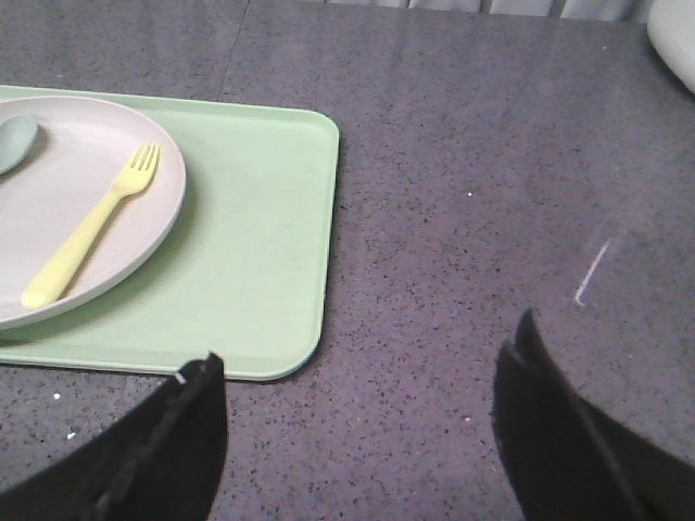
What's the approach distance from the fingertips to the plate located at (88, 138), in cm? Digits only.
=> 34.7
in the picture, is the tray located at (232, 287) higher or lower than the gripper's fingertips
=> Higher.
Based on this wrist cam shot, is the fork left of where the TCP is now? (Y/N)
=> Y.
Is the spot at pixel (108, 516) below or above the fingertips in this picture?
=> Below.
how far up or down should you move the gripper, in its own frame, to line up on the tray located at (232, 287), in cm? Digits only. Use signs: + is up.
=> -7.9
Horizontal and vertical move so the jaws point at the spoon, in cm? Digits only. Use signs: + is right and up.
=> -25.8, 1.0
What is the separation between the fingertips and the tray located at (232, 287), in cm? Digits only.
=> 25.4
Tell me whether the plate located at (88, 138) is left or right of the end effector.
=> left
